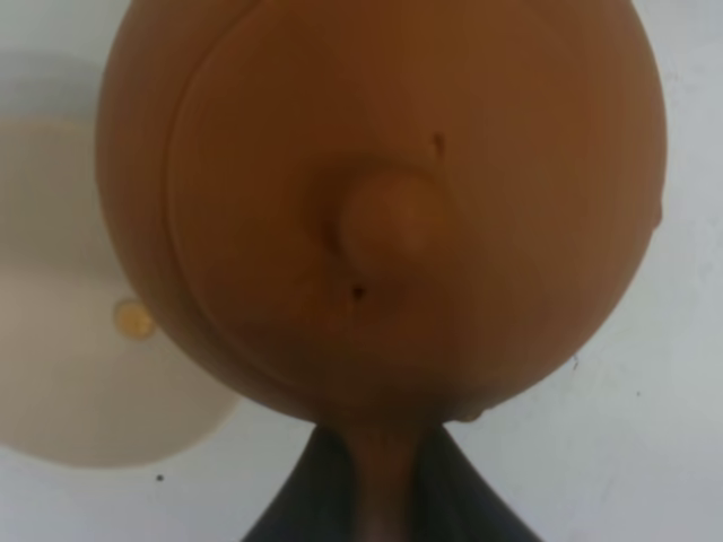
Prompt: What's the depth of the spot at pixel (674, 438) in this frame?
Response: about 21.5 cm

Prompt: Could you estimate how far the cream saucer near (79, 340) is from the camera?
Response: about 20.0 cm

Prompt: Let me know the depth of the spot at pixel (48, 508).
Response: about 24.2 cm

